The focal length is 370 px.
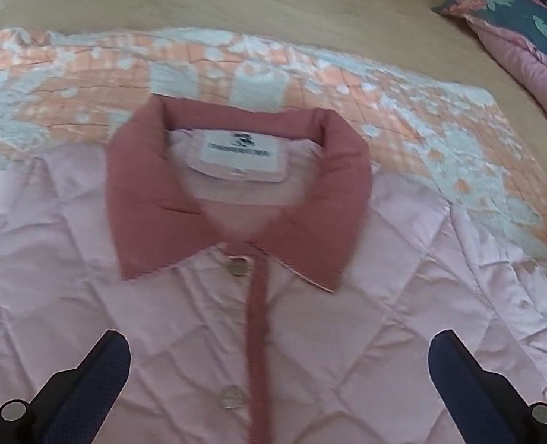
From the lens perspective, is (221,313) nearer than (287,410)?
No

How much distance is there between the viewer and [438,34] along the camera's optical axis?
30.96 inches

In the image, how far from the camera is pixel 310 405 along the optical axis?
0.20 metres

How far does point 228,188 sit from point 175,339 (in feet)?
0.45

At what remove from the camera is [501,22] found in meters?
0.70

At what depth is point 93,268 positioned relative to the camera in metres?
0.24

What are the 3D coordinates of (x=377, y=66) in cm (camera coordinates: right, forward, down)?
(16.9, 54.6, -25.6)

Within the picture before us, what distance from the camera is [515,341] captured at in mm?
232

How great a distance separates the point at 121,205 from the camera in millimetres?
267

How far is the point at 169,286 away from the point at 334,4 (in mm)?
805

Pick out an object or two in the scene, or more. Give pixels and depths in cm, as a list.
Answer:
- orange-and-white patterned quilt (252,65): 46.5 cm
- white label (239,154): 32.6 cm

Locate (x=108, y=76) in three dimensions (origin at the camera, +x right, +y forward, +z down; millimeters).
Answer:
(-217, 422, -193)

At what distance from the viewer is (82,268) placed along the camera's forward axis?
23.8 cm

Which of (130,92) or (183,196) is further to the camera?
(130,92)

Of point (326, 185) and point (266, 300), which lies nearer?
point (266, 300)

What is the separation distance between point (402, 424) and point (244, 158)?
0.25 meters

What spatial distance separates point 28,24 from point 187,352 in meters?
0.76

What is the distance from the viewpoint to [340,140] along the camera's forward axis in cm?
33.0
